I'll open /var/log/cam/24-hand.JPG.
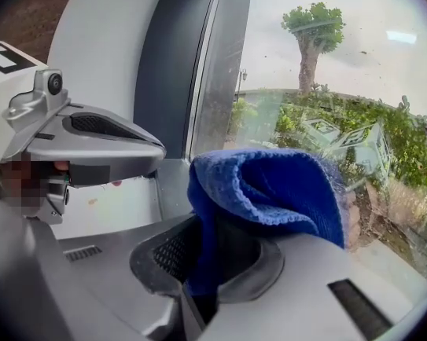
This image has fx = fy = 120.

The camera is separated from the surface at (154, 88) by 188 mm.
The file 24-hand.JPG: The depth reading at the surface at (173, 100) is 215 mm.
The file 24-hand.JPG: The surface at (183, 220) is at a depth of 91 mm.
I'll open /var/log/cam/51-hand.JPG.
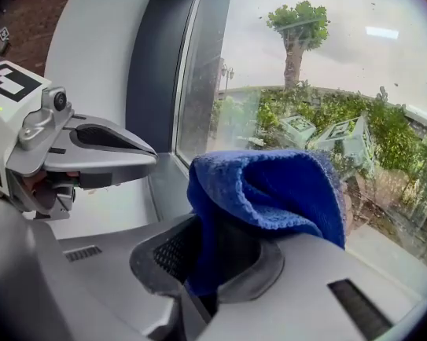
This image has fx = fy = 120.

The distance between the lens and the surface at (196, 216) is 102 mm.
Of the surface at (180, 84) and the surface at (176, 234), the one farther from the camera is the surface at (180, 84).
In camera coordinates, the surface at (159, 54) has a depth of 183 mm.
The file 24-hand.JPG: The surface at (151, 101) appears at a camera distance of 201 mm.
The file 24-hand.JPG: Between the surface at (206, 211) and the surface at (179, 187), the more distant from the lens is the surface at (179, 187).
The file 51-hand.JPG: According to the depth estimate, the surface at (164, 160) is 289 mm from the camera.
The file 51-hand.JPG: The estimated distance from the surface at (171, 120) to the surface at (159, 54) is 171 mm.
